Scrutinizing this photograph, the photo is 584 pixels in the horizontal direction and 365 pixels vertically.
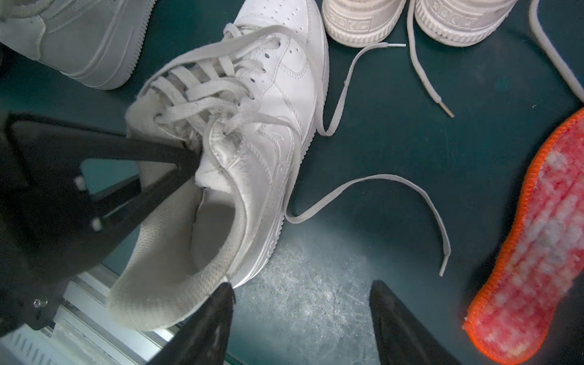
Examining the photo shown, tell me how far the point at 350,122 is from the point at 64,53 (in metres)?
0.308

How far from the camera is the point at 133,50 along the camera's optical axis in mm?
259

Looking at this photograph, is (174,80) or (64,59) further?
(64,59)

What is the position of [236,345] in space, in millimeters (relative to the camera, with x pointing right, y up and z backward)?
(-61, -162, -215)

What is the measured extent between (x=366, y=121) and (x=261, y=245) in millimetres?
154

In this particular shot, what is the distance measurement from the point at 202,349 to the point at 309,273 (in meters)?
0.160

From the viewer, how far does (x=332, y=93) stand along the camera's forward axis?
0.727 feet

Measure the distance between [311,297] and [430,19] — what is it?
276mm

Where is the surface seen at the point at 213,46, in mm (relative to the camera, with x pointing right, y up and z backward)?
(-54, 84, -138)

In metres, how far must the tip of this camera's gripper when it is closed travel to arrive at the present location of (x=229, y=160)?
0.074

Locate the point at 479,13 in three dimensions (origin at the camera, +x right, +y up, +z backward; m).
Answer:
(0.154, 0.129, -0.169)

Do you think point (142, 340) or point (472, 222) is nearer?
point (472, 222)

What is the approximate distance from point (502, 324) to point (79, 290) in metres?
0.448

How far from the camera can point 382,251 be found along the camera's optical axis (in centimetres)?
19.9

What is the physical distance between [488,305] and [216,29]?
0.387 metres

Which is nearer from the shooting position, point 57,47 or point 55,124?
point 55,124

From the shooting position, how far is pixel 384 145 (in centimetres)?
20.7

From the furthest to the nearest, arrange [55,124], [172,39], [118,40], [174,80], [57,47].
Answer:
[172,39]
[118,40]
[57,47]
[174,80]
[55,124]

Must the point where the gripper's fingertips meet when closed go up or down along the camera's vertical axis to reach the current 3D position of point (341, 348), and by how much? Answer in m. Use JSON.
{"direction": "down", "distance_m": 0.100}

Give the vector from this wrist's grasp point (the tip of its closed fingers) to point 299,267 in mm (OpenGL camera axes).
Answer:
(4, -33, -116)

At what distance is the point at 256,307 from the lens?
215 millimetres

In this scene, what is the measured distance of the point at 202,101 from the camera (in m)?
0.127

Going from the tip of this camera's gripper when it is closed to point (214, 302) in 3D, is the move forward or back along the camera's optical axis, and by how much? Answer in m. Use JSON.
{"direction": "back", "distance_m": 0.019}

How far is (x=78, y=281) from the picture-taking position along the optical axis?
256 mm

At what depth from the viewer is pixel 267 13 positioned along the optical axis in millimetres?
172

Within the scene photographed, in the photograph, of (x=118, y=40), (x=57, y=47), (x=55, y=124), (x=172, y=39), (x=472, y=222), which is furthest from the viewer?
(x=172, y=39)

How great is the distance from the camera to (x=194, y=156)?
14.3cm
